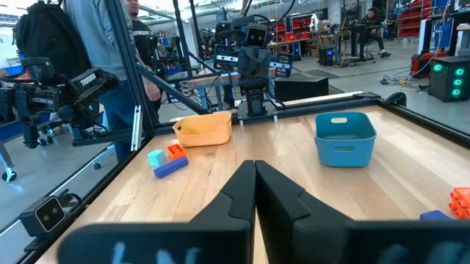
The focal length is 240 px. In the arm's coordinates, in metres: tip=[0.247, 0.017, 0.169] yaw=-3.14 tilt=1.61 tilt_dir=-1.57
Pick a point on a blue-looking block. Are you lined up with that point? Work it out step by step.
Blue-looking block: at (180, 162)
Going straight down, the gripper lands: below the picture
Offset right in the picture ≈ -0.161 m
Offset up in the picture ≈ 0.386 m
Picture right, in the arm's axes = (cos(yaw), sin(yaw)) = (cos(-3.14), sin(-3.14)) = (-1.000, -0.002)
Picture up, in the arm's axes = (-sin(yaw), cos(yaw)) = (0.002, -1.000)
Move = offset right × picture right + offset up × picture up = -0.161 × (-1.000, -0.002) + 0.386 × (0.002, -1.000) = (0.162, -0.386) m
Goal = tip + move = (0.247, 0.017) + (0.162, -0.386) = (0.409, -0.369) m
Length of the move = √(0.162² + (-0.386)²) = 0.419 m
Lined up (within 0.02 m)? 0.419 ≥ 0.02, so no
